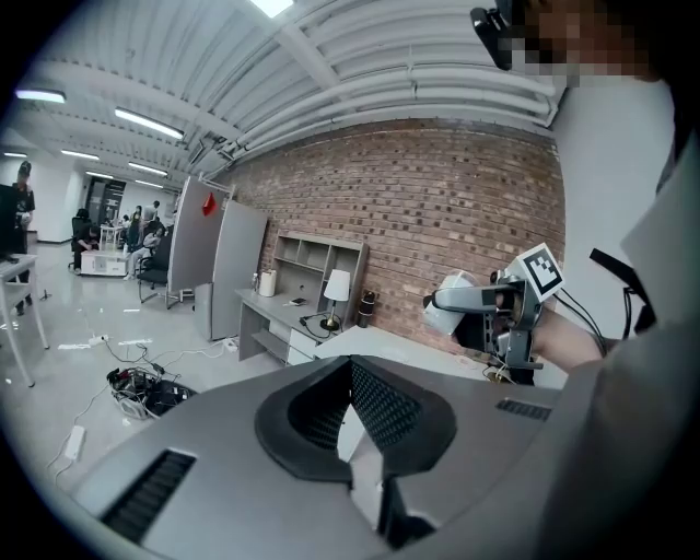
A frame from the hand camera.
does the spot at 416,259 sit closer to the lens than the cup located at 443,312 does
A) No
B) Yes
A)
Please tell me the depth of the spot at 325,276 as seen from the camera.
A) 10.8in
B) 50.0in
C) 23.3in
D) 107.5in
B)
Is it the case that the spot at 366,161 lies farther from the camera than the spot at 253,240?
A) No
B) Yes
A)
Roughly how far is the cup located at 443,312 from the spot at 417,275 in the actual scene?
A) 78.7in
B) 113.1in
C) 38.1in
D) 54.8in
C)
distance camera the spot at 417,275
A) 43.0in
B) 82.1in
C) 22.6in
A)
The spot at 489,186 nearer to the lens than the spot at 316,277?
A) Yes
B) No
A)
Calculate the distance from the spot at 253,240 to the spot at 366,161.
A) 179.1in
B) 121.4in
C) 82.3in
D) 55.8in
D)
